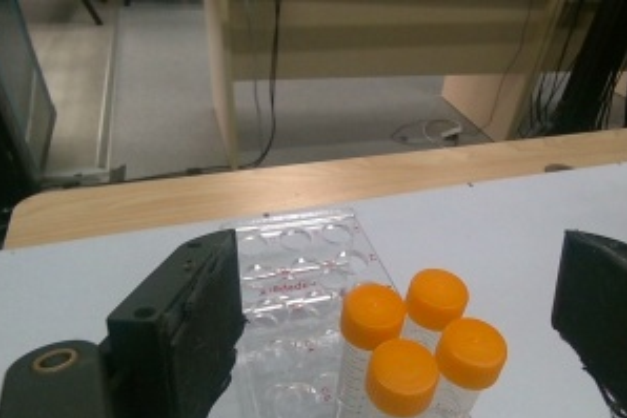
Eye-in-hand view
how wide the orange cap at column 402, row 370 is? Round it. -> About 2 centimeters
Depth reading at the orange cap at column 402, row 370? Round it. -> About 13 centimeters
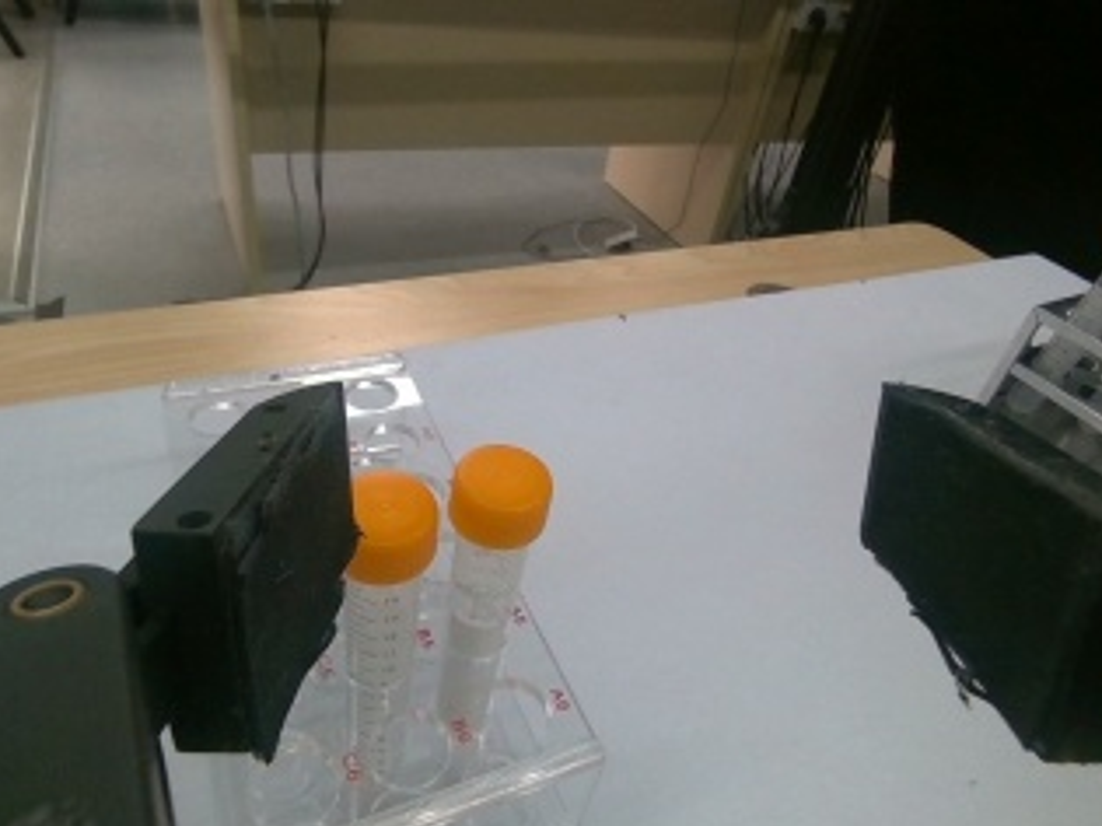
Depth reading at the orange cap at column 502, row 481? Round it. -> About 16 centimeters
